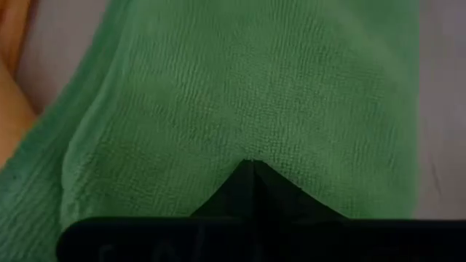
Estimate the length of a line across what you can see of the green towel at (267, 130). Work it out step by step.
Real span ≈ 18.0 cm
Edge pixels: (31, 130), (416, 130)
Apparent span = 416 - 31 = 385 px
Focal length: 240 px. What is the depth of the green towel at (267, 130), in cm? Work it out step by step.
Depth = focal length * real span / apparent span = 240 * 18.0 / 385 = 11.2 cm
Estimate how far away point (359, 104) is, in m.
0.121
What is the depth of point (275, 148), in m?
0.108
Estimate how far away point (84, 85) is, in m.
0.100
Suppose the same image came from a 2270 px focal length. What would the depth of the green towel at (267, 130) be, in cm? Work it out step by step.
Depth = focal length * real span / apparent span = 2270 * 18.0 / 385 = 106.1 cm
